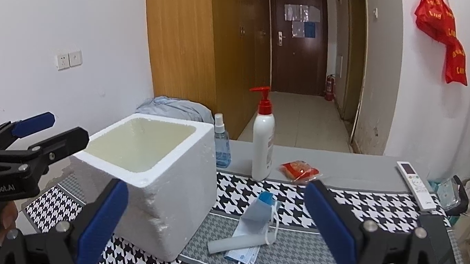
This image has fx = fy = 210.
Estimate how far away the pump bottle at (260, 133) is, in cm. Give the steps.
Actual span ≈ 4.5 cm
Edge pixels: (252, 133), (274, 133)
Span in pixels = 274 − 252 = 22 px
Depth = focal length × actual span / span in pixels = 210 × 4.5 / 22 = 43.0 cm
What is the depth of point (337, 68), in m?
3.045
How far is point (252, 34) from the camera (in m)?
2.436
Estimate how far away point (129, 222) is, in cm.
25.0
